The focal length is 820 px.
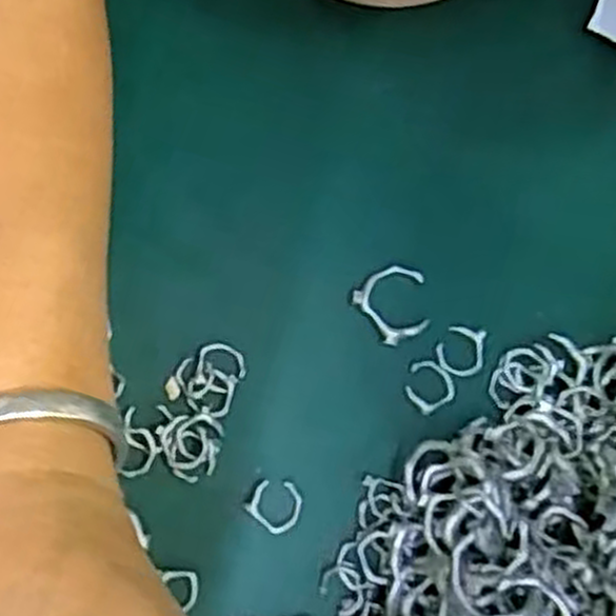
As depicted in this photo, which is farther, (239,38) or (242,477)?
(239,38)

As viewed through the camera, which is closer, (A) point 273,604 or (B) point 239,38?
(A) point 273,604

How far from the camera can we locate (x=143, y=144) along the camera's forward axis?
320mm

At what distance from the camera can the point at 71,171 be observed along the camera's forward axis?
223 millimetres

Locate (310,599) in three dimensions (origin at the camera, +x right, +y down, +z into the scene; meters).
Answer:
(-0.001, 0.095, 0.296)

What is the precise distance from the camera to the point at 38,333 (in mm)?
196

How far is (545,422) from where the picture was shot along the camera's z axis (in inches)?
11.96

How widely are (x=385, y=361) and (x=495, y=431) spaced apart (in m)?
0.043

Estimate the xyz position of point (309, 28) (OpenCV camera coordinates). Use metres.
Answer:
(0.001, -0.119, 0.340)

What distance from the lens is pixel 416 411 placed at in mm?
313

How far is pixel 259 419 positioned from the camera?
30.2cm

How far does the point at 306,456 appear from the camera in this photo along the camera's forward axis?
304mm

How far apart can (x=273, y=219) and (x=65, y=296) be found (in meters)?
0.125

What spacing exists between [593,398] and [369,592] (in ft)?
0.337

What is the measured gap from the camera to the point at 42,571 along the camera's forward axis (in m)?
0.161

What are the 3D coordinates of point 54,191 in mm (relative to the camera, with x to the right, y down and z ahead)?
(-69, -32, 216)

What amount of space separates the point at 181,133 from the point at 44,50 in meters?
0.106

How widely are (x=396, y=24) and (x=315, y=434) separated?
0.168 meters

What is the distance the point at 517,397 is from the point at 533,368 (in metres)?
0.012

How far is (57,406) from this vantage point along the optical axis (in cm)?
18.9
